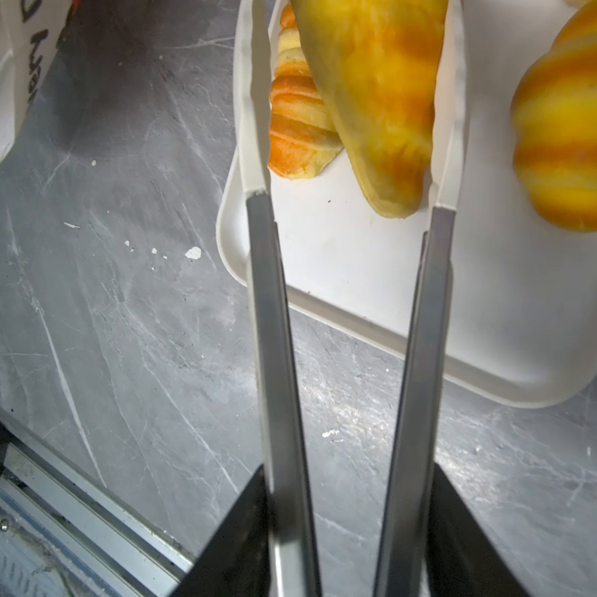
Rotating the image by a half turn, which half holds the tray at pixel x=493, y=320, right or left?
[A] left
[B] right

[A]

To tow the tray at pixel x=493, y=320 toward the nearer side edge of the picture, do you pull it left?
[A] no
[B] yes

[A]

